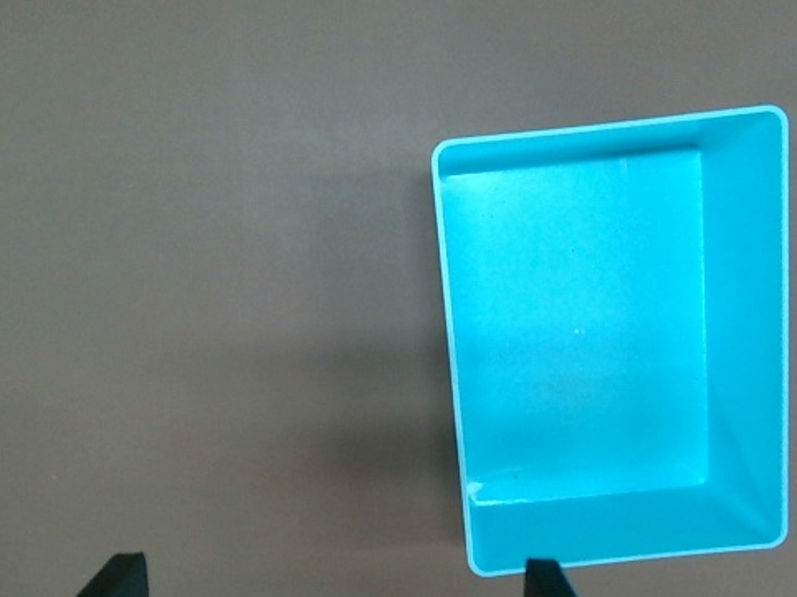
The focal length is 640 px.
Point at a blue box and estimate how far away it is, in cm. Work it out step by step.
Position in the image: (744, 323)
Edge pixels: (450, 357), (787, 326)
Apparent size = √((787 − 450)² + (357 − 326)²) = 338 px
True size ≈ 25.3 cm
Distance = focal length × true size ÷ apparent size = 640 × 25.3 ÷ 338 = 47.9 cm
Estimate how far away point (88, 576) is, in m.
0.593
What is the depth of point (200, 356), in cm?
55.7
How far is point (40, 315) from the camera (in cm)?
55.2
